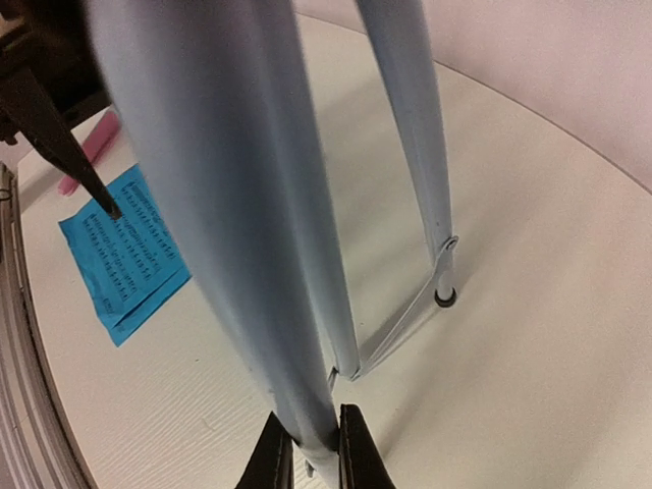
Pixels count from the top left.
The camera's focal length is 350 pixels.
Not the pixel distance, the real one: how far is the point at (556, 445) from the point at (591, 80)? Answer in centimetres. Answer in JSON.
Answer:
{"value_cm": 42.9}
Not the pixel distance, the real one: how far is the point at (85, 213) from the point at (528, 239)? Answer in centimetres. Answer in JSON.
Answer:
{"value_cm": 57.0}
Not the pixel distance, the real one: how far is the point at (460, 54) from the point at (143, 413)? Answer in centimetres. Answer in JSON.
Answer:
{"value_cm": 64.1}
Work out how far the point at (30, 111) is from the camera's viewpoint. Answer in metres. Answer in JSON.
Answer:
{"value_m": 0.099}
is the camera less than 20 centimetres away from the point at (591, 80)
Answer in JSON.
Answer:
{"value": false}
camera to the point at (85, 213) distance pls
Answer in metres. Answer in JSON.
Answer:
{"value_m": 0.431}
